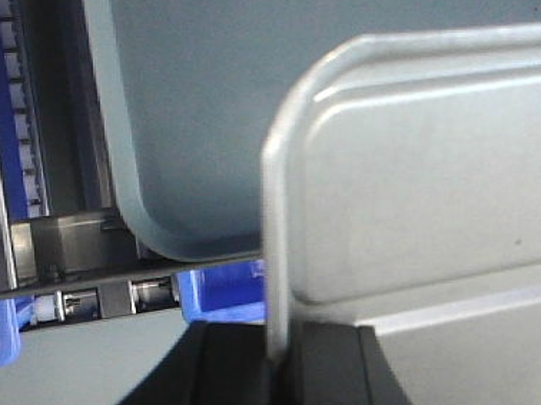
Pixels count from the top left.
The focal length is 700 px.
- the spot at [339, 112] vs the spot at [535, 295] nearer: the spot at [339, 112]
- the silver tray at pixel [513, 226] depth from viewpoint: 5.9 inches
- the spot at [139, 12] observed depth: 12.3 inches
- z offset the spot at [533, 372] from the spot at [286, 116]: 1.4 inches
- closer one (the spot at [425, 325], the spot at [9, 193]): the spot at [425, 325]
- the spot at [286, 116] → the silver tray at pixel [513, 226] length: 2.2 inches
